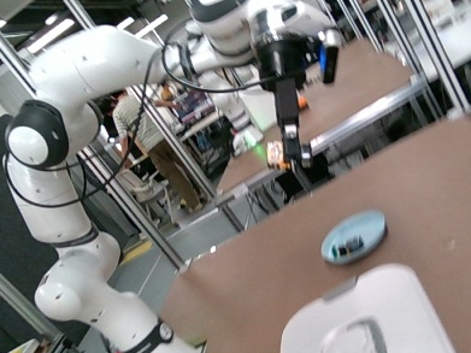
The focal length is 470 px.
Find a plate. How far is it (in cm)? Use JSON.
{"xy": [353, 239], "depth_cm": 119.7}
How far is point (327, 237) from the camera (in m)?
1.281
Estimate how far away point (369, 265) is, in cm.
108.4
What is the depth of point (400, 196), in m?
1.280
